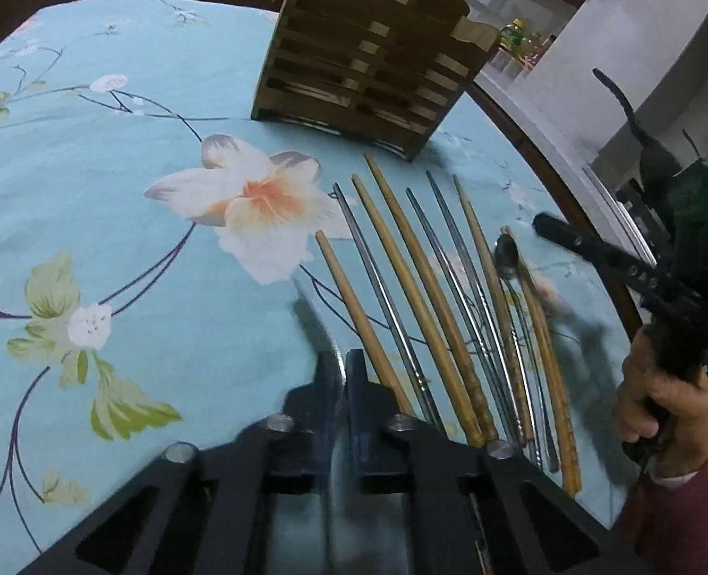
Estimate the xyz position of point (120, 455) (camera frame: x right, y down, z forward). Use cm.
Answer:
(-7.8, 5.8, 7.9)

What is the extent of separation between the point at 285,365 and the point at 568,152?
2.253 feet

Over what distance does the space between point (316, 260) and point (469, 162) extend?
24.5 centimetres

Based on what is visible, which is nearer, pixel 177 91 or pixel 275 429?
pixel 275 429

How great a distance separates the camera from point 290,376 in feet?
0.41

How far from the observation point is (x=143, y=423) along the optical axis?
8.9cm

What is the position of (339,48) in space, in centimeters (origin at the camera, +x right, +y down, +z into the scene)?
(-0.7, -15.1, 16.7)

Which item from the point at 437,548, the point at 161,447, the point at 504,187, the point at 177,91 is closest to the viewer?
the point at 437,548

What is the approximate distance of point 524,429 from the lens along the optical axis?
0.16 meters

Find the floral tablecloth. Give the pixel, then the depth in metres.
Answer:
(87,225), 0.110 metres

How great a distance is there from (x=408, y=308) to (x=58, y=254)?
0.567 ft

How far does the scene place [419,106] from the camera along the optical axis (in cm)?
21.4

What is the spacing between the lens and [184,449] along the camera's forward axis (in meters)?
0.07

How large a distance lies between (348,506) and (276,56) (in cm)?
24.2

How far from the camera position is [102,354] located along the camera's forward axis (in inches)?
3.62

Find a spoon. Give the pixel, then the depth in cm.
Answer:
(508, 255), 23.7 cm

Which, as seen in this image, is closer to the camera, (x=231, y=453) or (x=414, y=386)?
(x=231, y=453)

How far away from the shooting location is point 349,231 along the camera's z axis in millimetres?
180

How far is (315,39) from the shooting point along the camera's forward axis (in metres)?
0.16
